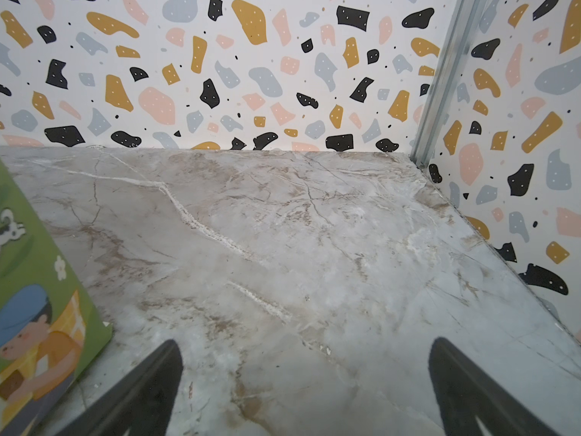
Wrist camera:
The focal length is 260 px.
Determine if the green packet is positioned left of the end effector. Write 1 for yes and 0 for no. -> 1
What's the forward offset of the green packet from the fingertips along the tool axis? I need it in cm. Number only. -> 2.4
